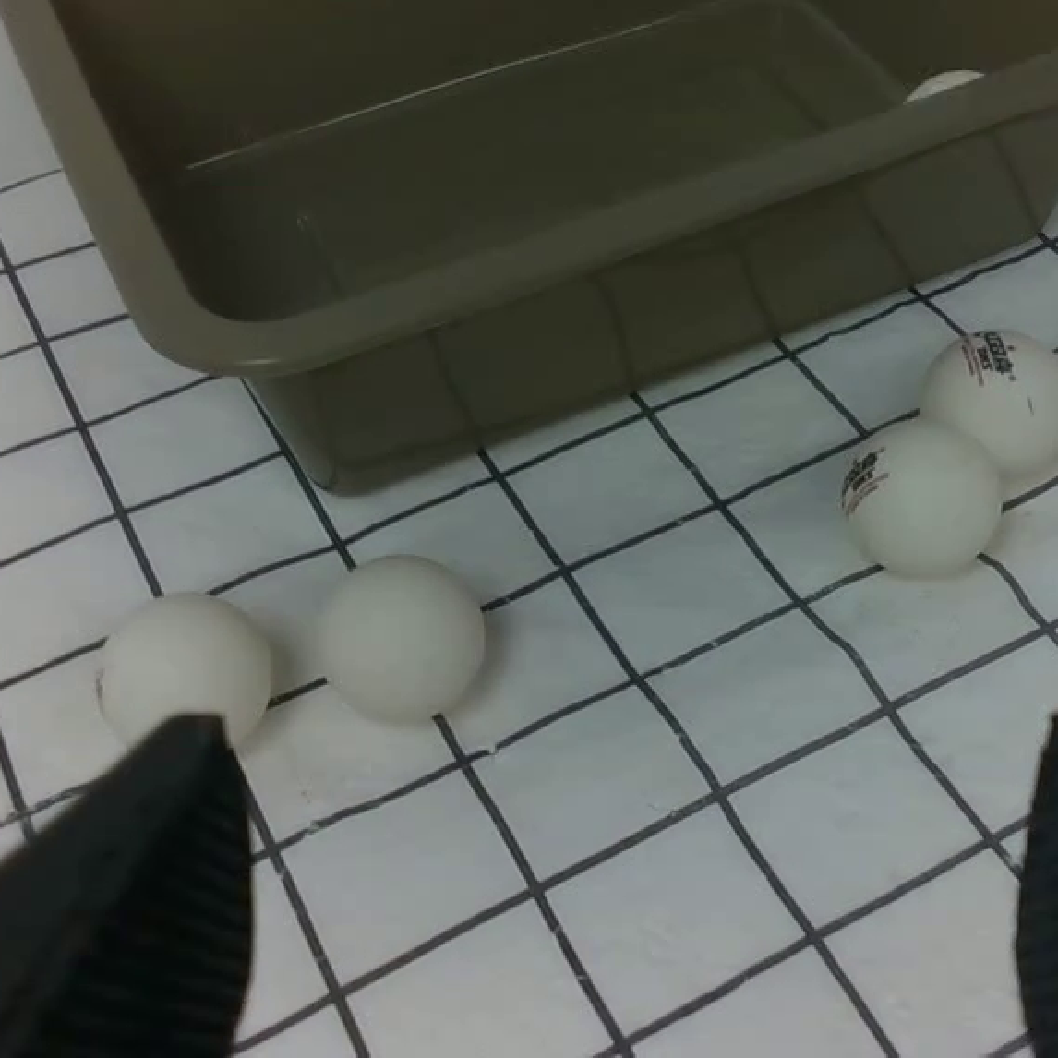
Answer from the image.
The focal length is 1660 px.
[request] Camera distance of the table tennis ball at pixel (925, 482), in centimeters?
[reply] 40.6 cm
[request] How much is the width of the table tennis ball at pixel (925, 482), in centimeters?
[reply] 3.8 cm
